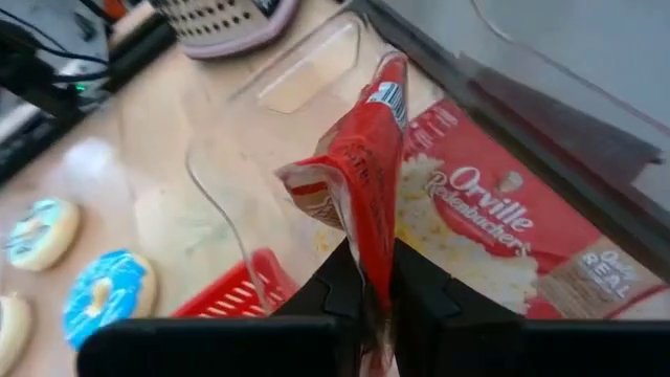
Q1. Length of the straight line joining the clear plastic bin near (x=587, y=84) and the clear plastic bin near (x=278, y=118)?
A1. About 241 millimetres, straight-line.

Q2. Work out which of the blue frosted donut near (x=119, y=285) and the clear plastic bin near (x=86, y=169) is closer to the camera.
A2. Should be the blue frosted donut.

